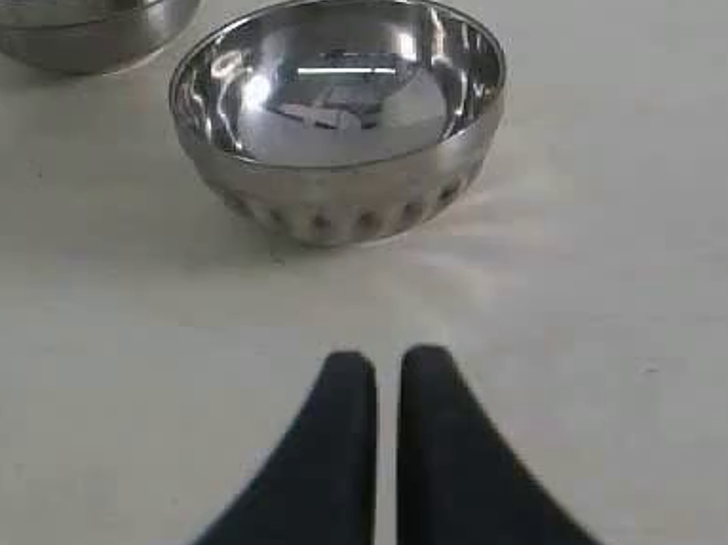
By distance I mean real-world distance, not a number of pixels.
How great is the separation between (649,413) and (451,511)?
10.10 inches

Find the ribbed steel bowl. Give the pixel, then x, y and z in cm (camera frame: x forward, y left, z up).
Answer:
(341, 114), at (42.7, 1.1, 7.3)

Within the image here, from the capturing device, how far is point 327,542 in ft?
0.25

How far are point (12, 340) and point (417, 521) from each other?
312mm

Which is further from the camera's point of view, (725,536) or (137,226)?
(137,226)

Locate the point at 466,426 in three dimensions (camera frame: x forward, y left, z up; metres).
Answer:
(0.096, -0.010, -0.015)

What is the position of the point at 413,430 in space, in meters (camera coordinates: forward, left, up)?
(0.097, -0.005, -0.016)

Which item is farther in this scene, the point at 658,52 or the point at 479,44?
the point at 658,52

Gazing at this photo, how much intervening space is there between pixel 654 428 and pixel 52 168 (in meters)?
0.29

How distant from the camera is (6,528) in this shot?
0.31 metres

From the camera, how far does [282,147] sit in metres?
0.42

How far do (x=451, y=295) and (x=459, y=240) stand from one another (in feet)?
0.10

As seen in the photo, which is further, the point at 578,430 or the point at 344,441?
the point at 578,430

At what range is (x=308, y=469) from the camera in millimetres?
88

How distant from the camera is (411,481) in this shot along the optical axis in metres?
0.09

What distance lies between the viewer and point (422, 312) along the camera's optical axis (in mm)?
362

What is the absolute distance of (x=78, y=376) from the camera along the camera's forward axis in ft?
1.15

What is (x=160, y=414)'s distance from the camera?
0.34m
